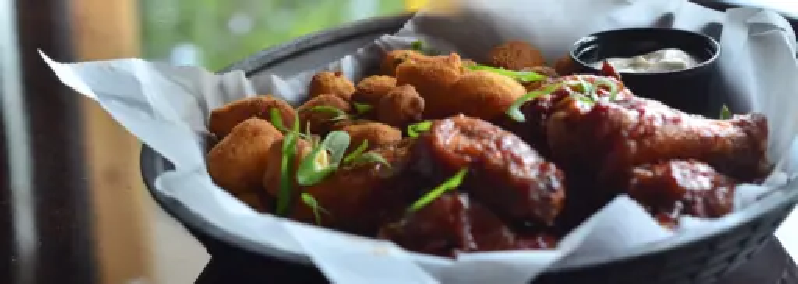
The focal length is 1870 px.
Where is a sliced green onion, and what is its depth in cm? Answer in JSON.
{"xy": [286, 173], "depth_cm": 73.3}
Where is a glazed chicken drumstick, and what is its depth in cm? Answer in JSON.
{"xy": [653, 138], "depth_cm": 71.2}
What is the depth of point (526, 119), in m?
0.741
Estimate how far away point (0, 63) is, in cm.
107.2
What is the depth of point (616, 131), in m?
0.705
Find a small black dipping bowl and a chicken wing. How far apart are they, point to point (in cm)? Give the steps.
Small black dipping bowl: at (656, 83), depth ≈ 83.7 cm
Chicken wing: at (493, 167), depth ≈ 68.0 cm
Difference in the image plane ≈ 8.9 cm
Depth difference = 83.7 − 68.0 = 15.7 cm
Distance = √(difference in the image plane² + depth difference²) = √(8.9² + 15.7²) = 18.0 cm
